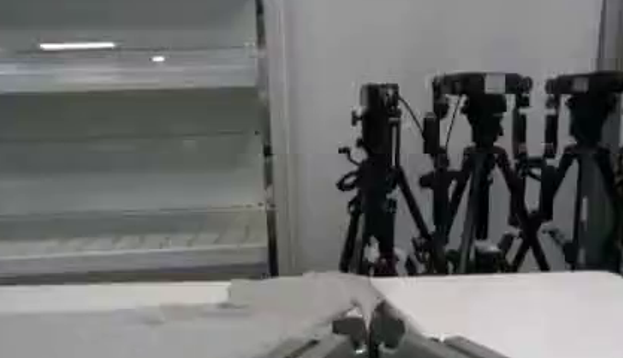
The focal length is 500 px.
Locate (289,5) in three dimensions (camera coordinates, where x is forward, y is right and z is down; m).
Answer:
(1.532, -0.060, -0.514)

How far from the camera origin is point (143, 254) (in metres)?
1.04

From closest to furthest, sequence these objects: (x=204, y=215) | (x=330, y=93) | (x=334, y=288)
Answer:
(x=334, y=288) < (x=204, y=215) < (x=330, y=93)

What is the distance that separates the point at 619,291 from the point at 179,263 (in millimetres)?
804

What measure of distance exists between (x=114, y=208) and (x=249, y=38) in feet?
1.96

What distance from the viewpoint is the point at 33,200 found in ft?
4.61

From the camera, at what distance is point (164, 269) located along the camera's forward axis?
108.5 centimetres

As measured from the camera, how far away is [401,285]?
0.62 meters

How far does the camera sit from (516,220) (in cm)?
126.5

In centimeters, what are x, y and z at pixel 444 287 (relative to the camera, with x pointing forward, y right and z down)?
(60.6, 16.9, 13.7)

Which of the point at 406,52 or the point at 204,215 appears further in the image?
the point at 406,52

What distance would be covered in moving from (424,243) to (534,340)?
0.70 m

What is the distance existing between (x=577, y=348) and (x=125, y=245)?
0.95m

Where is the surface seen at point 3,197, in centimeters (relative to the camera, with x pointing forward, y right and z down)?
(140.5, -82.8, 5.4)

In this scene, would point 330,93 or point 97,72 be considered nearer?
point 97,72

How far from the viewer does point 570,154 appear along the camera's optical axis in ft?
3.93

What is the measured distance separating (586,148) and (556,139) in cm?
16.1

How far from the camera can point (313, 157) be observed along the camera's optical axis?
1.58 meters

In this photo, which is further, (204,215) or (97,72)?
(204,215)

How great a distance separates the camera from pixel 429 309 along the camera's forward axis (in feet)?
1.77

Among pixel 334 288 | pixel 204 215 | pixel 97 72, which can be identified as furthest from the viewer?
pixel 204 215

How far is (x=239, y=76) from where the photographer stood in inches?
41.30

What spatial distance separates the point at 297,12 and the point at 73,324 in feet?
3.96
